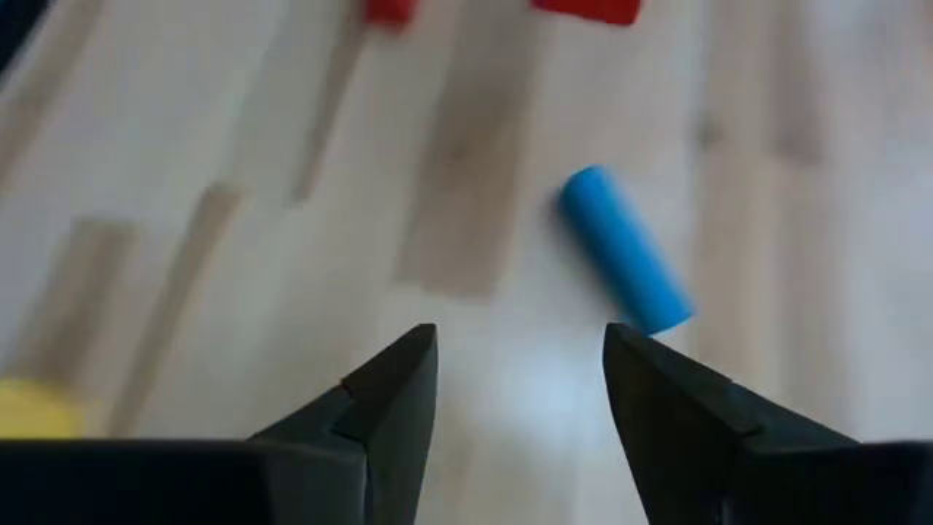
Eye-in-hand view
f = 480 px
Estimate how far from the lens the blue block is. (Unit: mm) 199
Would the gripper have to move left or right to meet the blue block? right
